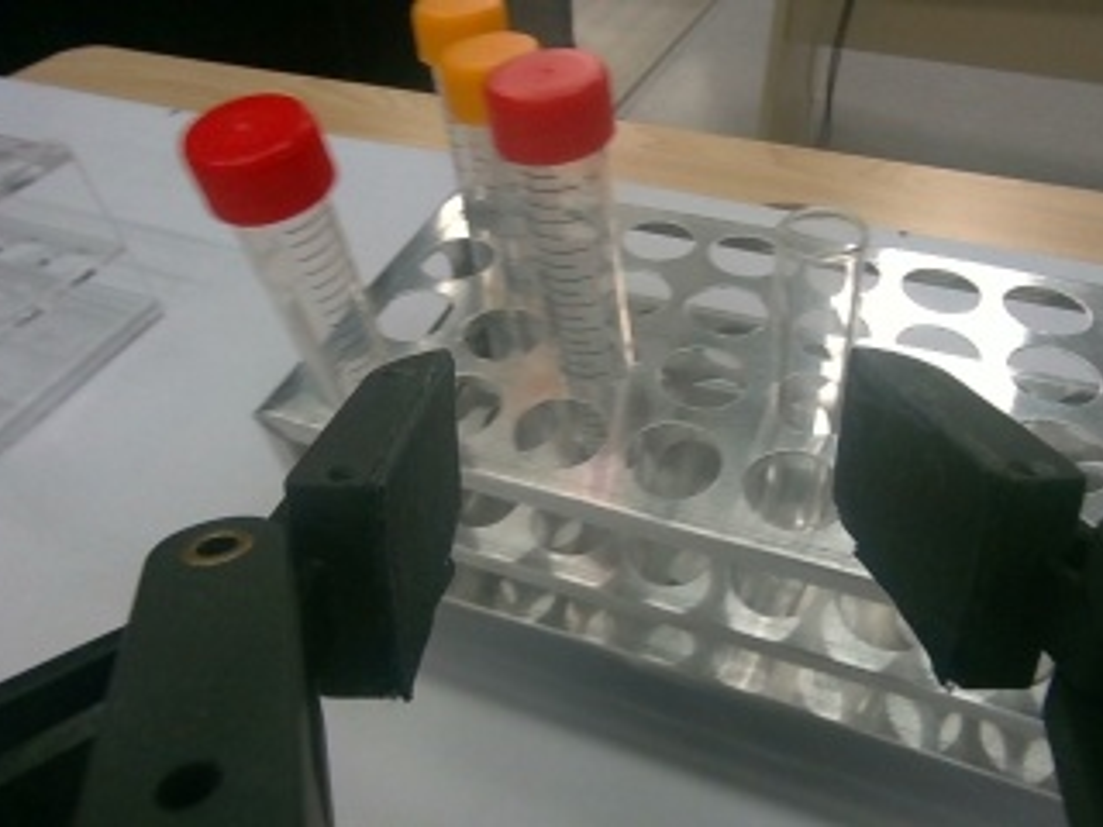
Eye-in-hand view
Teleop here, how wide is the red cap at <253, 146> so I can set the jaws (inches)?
It's about 0.8 inches across.
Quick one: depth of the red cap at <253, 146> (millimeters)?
I'd estimate 111 millimeters.
